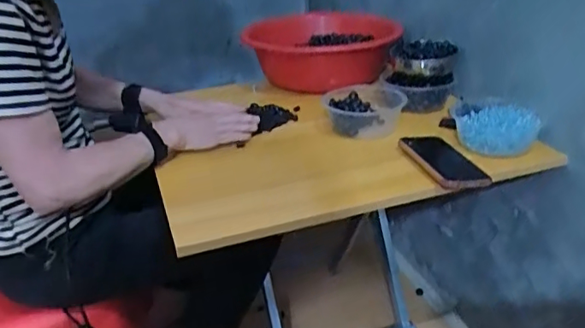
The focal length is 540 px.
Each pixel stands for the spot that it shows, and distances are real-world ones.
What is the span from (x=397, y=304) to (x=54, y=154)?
0.871 meters

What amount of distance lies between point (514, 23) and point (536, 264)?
425 millimetres

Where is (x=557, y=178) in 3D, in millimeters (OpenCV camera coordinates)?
(419, 22, 850)

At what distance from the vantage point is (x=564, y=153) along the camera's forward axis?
2.702ft

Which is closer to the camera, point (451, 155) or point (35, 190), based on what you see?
point (35, 190)

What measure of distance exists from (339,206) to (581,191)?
377 millimetres

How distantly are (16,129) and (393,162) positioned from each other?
535mm

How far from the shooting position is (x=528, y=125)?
84.2 centimetres

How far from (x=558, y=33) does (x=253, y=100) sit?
575mm

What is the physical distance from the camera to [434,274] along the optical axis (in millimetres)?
1321

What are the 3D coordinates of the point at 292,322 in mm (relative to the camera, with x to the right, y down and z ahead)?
(1, 360, 1217)

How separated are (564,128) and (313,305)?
2.306 ft

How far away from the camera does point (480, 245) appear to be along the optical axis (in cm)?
115.5

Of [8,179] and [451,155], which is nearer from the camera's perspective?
[8,179]

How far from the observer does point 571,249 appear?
85.7 centimetres

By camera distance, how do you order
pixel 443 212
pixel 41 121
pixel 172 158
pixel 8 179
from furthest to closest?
pixel 443 212 > pixel 172 158 > pixel 8 179 > pixel 41 121

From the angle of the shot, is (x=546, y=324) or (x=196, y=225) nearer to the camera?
(x=196, y=225)

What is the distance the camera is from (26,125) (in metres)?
0.631

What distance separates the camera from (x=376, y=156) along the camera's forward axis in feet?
2.816

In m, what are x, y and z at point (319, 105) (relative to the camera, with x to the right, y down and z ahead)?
(0.055, -0.119, 1.089)

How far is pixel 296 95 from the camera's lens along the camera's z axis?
1.121 m

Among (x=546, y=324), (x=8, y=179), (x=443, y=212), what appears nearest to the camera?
(x=8, y=179)

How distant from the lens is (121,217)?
0.803 metres
